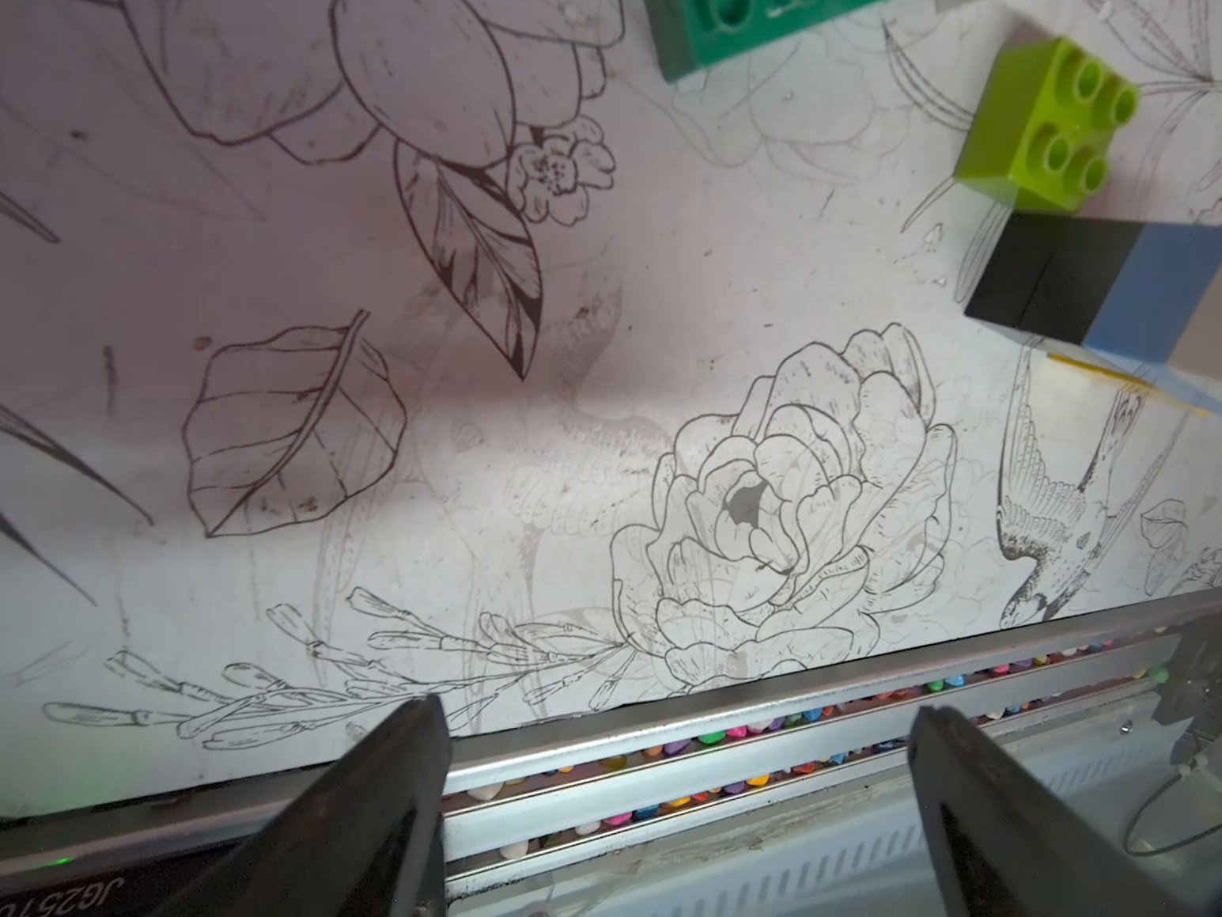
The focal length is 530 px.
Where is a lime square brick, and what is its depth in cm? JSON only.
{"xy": [1053, 107], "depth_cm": 13.7}
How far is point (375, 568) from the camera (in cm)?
13.7
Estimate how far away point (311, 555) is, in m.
0.131
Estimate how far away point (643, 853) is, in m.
0.211
